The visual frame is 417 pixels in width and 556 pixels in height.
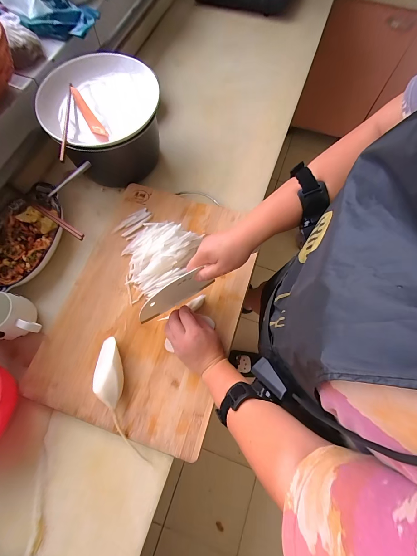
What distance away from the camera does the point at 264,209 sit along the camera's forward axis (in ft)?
1.22

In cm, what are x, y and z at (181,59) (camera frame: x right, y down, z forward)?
(-8.4, -69.0, 81.4)

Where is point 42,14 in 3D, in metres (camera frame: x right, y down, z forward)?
(-0.384, -0.608, 0.594)

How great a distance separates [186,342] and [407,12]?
1676 mm

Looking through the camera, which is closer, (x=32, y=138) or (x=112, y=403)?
(x=112, y=403)

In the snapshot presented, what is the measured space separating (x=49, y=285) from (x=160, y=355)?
0.29 metres

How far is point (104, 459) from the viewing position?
434 millimetres

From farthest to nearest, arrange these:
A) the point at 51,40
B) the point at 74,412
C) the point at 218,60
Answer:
the point at 218,60 → the point at 51,40 → the point at 74,412

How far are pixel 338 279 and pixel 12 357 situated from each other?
590 millimetres

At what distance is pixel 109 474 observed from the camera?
0.43m

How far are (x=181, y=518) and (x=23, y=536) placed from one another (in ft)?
2.72

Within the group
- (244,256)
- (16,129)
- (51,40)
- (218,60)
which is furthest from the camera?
(218,60)

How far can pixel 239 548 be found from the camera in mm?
986

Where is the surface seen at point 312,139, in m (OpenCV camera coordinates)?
(0.677, -0.900, 1.668)

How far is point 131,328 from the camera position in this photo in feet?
1.62

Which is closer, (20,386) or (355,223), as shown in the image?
(355,223)

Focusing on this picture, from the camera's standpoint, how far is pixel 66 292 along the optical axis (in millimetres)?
534

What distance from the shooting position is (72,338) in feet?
1.62

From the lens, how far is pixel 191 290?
20.83 inches

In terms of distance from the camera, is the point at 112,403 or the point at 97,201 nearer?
the point at 112,403

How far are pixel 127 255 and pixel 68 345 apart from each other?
0.679 ft

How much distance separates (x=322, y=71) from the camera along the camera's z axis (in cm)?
120.2

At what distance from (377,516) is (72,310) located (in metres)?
0.53
